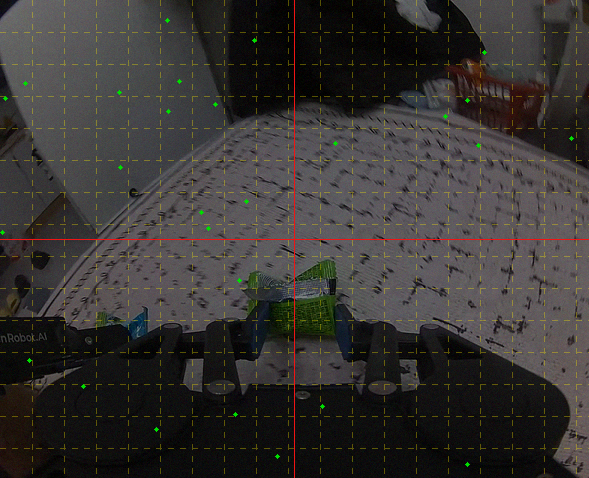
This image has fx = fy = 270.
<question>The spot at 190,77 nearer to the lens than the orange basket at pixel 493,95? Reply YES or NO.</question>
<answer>NO</answer>
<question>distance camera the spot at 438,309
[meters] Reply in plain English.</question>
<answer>The z-distance from the camera to the spot at 438,309 is 0.156 m.</answer>
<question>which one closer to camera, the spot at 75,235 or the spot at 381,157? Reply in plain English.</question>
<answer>Out of the spot at 75,235 and the spot at 381,157, closest to the camera is the spot at 381,157.</answer>
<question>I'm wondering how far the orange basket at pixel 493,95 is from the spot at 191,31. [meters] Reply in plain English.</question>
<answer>The distance from the spot at 191,31 to the orange basket at pixel 493,95 is 1.337 m.</answer>
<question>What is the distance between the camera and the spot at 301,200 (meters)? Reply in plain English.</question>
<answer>The spot at 301,200 lies at roughly 0.250 m from the camera.</answer>
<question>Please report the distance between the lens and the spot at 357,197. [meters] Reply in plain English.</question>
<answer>Seen from the camera, the spot at 357,197 lies at a depth of 0.237 m.</answer>
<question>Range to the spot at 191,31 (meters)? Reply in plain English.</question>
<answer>In this image, the depth of the spot at 191,31 is roughly 0.951 m.</answer>
